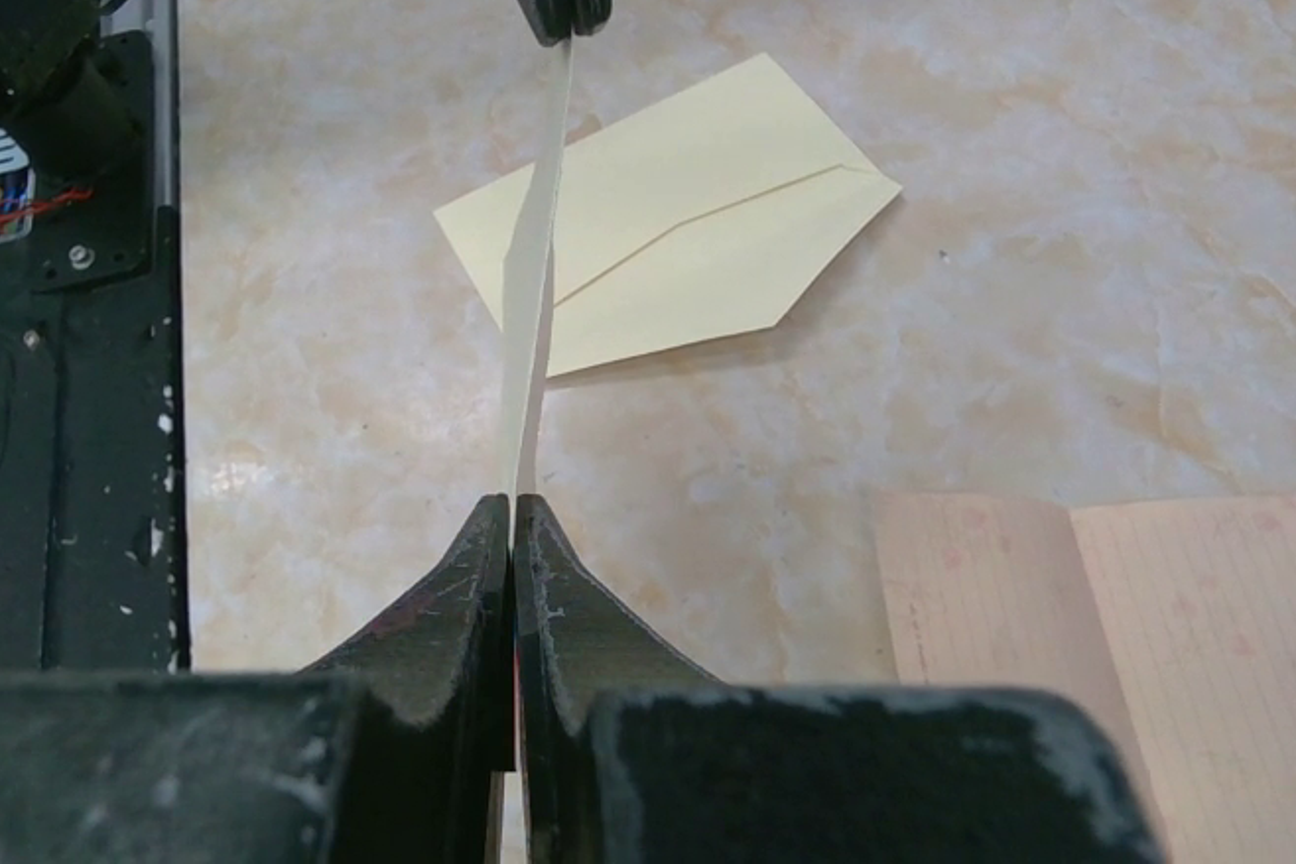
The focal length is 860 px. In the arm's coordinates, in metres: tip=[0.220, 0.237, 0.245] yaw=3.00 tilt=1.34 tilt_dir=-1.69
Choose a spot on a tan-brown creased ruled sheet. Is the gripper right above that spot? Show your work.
Tan-brown creased ruled sheet: pixel (1222, 583)
Where the gripper would land: (572, 700)
Gap right in the image ≈ 0.267 m
Gap up in the image ≈ 0.040 m
Image right, in the arm's axes = (cos(yaw), sin(yaw)) = (cos(3.00), sin(3.00)) = (-0.990, 0.141)
Image up, in the arm's axes = (-sin(yaw), cos(yaw)) = (-0.141, -0.990)
Move = gap right × image right + gap up × image up = 0.267 × (-0.990, 0.141) + 0.040 × (-0.141, -0.990) = (-0.270, -0.002) m
Goal = tip + move = (0.220, 0.237) + (-0.270, -0.002) = (-0.050, 0.235) m
Length of the move = √((-0.270)² + (-0.002)²) = 0.270 m
Lined up (within 0.02 m)? 0.270 ≥ 0.02, so no
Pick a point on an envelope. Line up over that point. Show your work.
Envelope: pixel (723, 189)
Where the gripper would land: (572, 700)
Gap right in the image ≈ 0.087 m
Gap up in the image ≈ 0.260 m
Image right, in the arm's axes = (cos(yaw), sin(yaw)) = (cos(3.00), sin(3.00)) = (-0.990, 0.141)
Image up, in the arm's axes = (-sin(yaw), cos(yaw)) = (-0.141, -0.990)
Move = gap right × image right + gap up × image up = 0.087 × (-0.990, 0.141) + 0.260 × (-0.141, -0.990) = (-0.123, -0.245) m
Goal = tip + move = (0.220, 0.237) + (-0.123, -0.245) = (0.097, -0.008) m
Length of the move = √((-0.123)² + (-0.245)²) = 0.274 m
Lined up before moving (within 0.02 m)? 0.274 ≥ 0.02, so no
